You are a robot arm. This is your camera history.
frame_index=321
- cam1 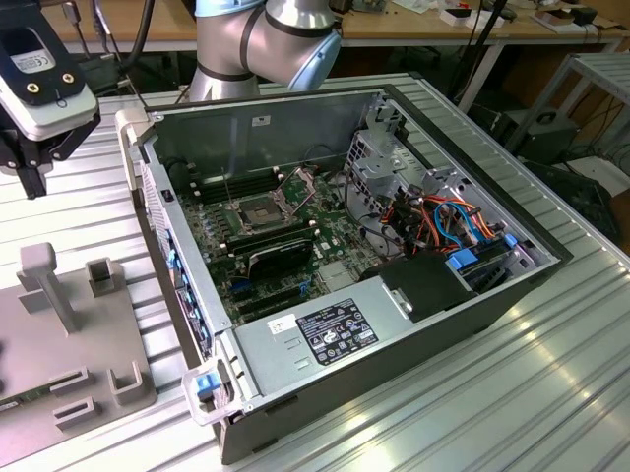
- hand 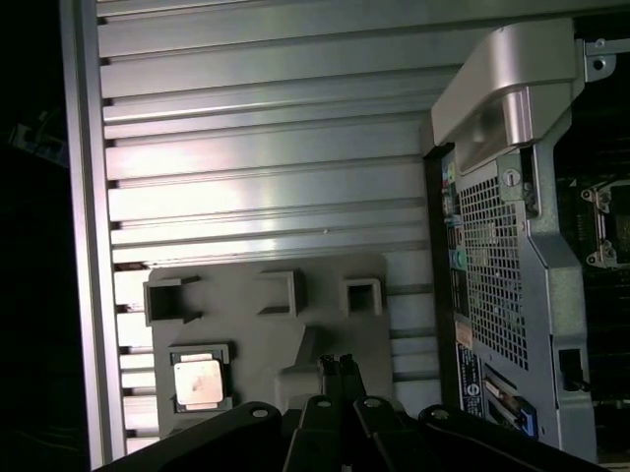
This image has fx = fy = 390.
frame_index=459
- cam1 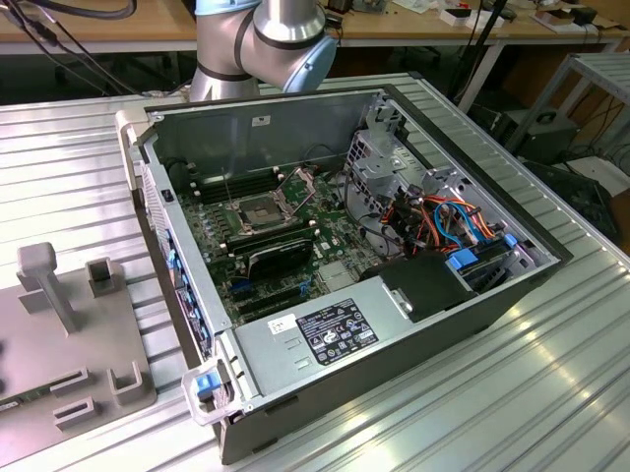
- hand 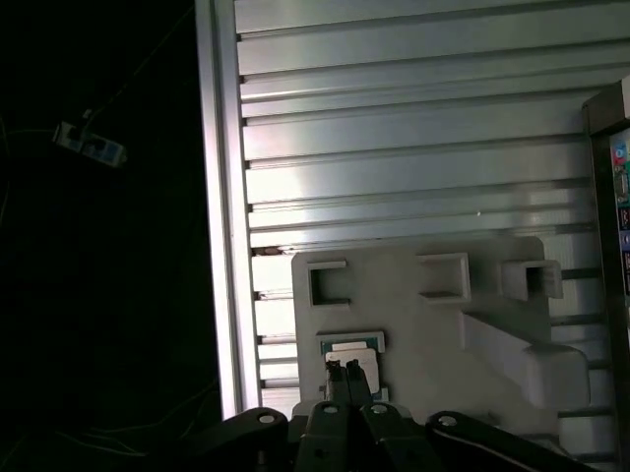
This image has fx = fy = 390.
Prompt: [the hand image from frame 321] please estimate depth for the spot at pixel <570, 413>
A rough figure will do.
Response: About 18cm.

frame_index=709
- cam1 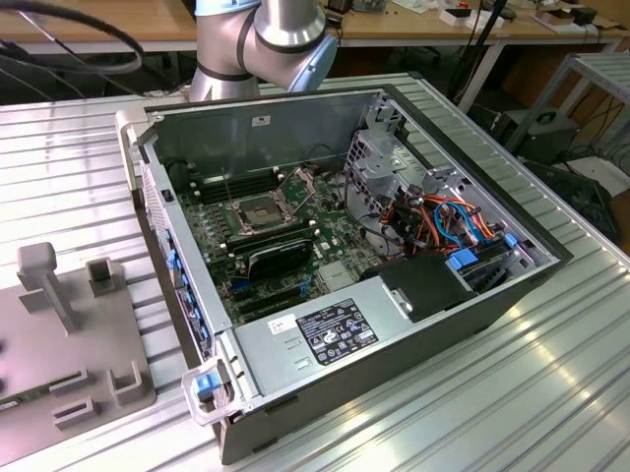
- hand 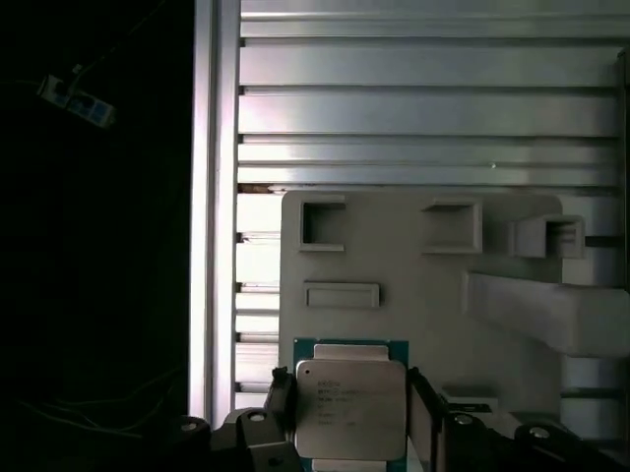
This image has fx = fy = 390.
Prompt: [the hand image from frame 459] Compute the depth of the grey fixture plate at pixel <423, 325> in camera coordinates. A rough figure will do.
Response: About 33cm.

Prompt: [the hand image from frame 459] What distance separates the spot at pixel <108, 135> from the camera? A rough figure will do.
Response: About 121cm.

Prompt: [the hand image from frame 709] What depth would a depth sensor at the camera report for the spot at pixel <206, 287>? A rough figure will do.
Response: About 31cm.

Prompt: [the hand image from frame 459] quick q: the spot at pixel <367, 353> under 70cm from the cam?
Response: Yep.

